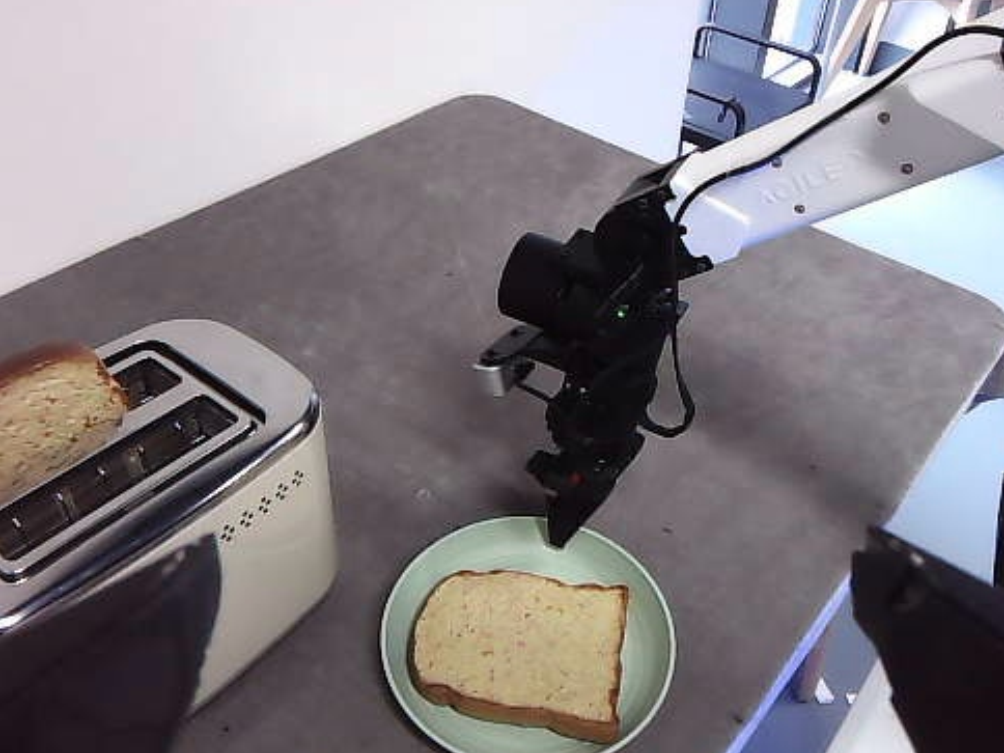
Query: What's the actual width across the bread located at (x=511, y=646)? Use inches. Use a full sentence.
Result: Edge to edge, the bread located at (x=511, y=646) spans 5.4 in.
